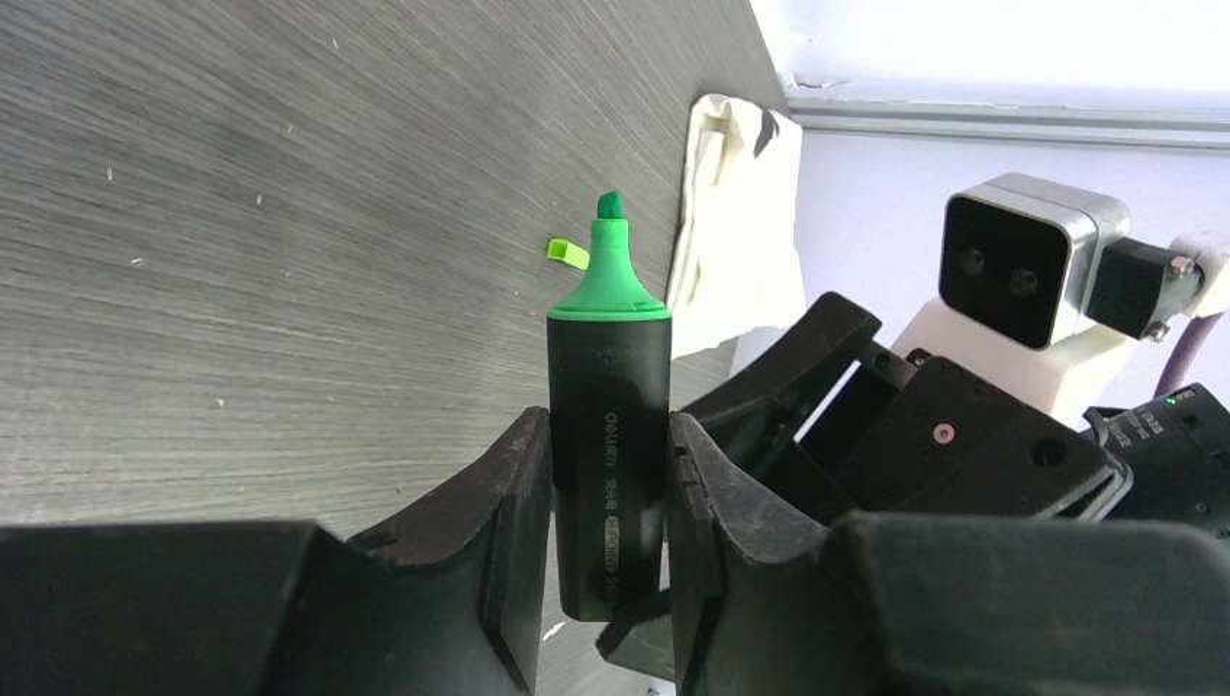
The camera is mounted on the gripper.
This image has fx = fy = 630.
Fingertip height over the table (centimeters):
14.4
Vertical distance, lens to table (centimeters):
21.0
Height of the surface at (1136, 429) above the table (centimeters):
27.3
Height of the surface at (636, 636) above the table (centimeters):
16.6
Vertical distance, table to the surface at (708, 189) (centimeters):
1.8
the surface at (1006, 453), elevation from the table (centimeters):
23.1
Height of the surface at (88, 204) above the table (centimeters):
0.0
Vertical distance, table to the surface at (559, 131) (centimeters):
0.0
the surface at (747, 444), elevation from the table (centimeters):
16.3
